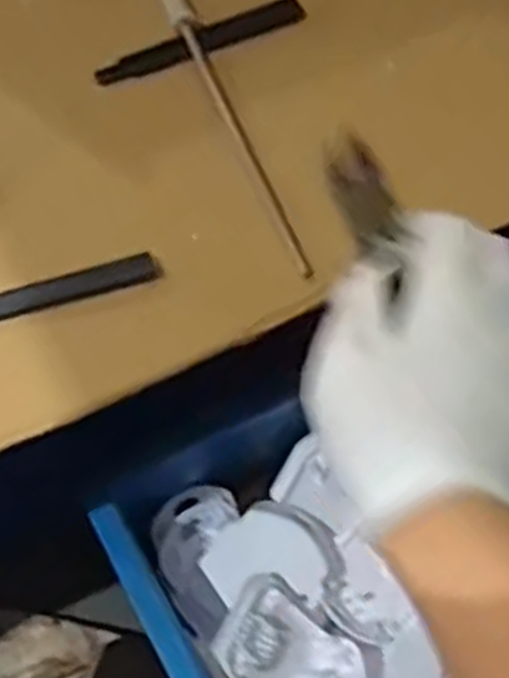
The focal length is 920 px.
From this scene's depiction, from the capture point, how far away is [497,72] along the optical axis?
579 mm

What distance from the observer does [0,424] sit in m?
0.492

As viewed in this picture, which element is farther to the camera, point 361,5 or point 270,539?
point 270,539

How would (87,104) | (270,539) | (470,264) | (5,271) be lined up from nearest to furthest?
(470,264)
(5,271)
(87,104)
(270,539)

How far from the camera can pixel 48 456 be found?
0.813 metres

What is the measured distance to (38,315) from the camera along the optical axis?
0.523 m

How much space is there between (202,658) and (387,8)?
45.0cm

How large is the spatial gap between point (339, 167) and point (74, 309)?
23.0 centimetres

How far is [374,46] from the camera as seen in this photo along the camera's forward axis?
0.591 metres

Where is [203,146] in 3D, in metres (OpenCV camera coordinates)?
(-0.031, -0.118, 0.567)

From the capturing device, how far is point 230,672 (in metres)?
0.621

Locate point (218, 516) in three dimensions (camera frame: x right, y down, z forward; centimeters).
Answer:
(-2.9, 14.1, 72.7)

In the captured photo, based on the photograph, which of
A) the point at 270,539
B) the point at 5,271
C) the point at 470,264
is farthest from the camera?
the point at 270,539

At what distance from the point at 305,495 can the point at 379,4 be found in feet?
1.213

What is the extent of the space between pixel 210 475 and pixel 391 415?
0.407 m

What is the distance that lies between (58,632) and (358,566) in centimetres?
27.6

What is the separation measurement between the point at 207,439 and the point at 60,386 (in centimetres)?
21.2

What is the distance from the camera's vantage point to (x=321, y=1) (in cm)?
60.7

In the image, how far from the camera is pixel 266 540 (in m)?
0.700

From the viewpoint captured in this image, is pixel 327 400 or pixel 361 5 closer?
pixel 327 400

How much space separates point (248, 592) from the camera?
0.655m

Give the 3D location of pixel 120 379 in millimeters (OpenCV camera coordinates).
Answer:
(-75, 23, 507)

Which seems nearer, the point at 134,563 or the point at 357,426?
the point at 357,426
